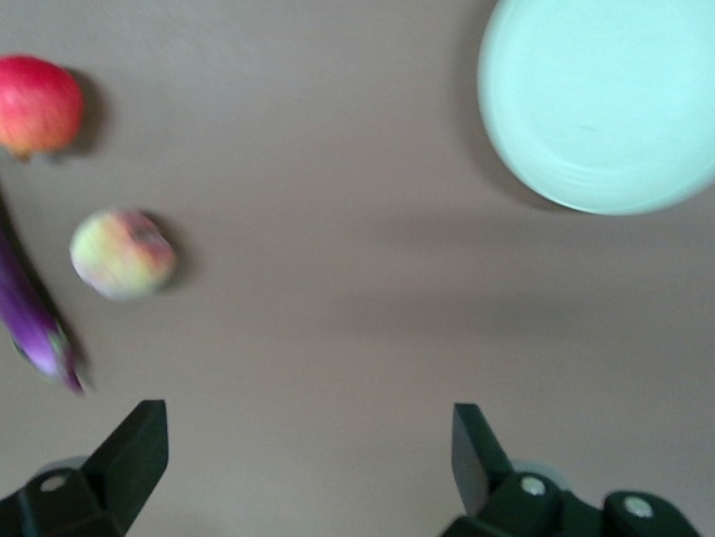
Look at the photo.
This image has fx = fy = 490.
how far is the plate at pixel (612, 64) in front of gripper along the direction its pointing
Use a full sentence.
The plate at pixel (612, 64) lies ahead of the gripper tips, along the gripper axis, by 25.4 centimeters.
how far is the red fruit at pixel (25, 99) in front of gripper along the direction its pointing
Use a full sentence.
The red fruit at pixel (25, 99) lies ahead of the gripper tips, along the gripper axis, by 22.8 centimeters.
Gripper-to-plate at pixel (612, 64) alignment offset, please. Use a full sentence.
In the plane perpendicular to the gripper's axis, the tool must move to align with the plate at pixel (612, 64) by 23.3 centimeters to the right and 17.4 centimeters up.
Where do I need to move, side to side and up and down, to be pointing at the red fruit at pixel (25, 99)? Use a full sentence.
In the wrist camera view, aligning the jaws with the red fruit at pixel (25, 99) takes a move of 23.5 centimeters to the left and 14.0 centimeters up.
